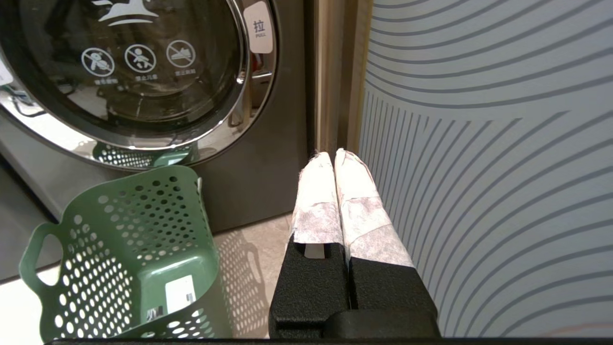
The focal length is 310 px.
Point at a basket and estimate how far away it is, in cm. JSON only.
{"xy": [137, 289], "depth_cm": 81.3}
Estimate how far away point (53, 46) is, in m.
0.541
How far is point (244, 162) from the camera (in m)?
0.814
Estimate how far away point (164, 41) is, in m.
0.589
